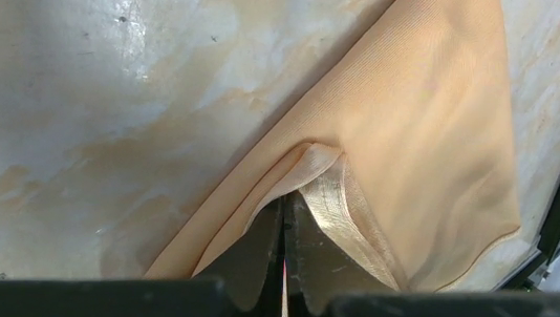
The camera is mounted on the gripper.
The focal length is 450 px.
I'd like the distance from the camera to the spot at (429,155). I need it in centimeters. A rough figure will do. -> 20
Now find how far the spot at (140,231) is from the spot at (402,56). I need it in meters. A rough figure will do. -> 0.10
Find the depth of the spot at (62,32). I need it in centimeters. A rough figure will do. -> 9
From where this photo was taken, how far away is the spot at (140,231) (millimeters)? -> 125
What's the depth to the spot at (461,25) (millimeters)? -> 167
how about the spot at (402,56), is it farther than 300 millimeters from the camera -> nope
